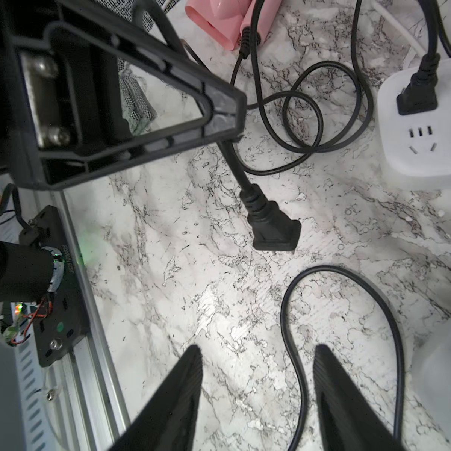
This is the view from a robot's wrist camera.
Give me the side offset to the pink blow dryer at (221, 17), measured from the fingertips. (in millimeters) Left 50 millimeters.
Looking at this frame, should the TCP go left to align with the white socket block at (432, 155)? No.
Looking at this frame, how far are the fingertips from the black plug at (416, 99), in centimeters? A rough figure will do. 21 centimeters.
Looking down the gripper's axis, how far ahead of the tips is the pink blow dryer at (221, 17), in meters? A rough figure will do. 0.33 meters.
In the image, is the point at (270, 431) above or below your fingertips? Below.
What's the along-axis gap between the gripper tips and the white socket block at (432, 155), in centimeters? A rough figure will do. 13 centimeters.
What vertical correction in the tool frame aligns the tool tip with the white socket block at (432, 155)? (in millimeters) Up 42 millimeters.
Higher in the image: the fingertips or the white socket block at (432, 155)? The white socket block at (432, 155).
